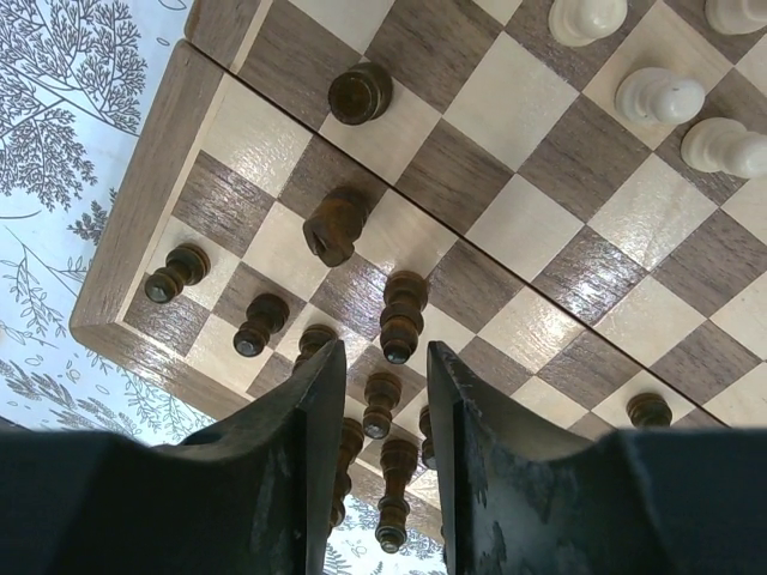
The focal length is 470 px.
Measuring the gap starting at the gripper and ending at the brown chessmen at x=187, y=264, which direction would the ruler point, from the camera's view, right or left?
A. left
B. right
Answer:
A
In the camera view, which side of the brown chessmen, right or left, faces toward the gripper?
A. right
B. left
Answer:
A
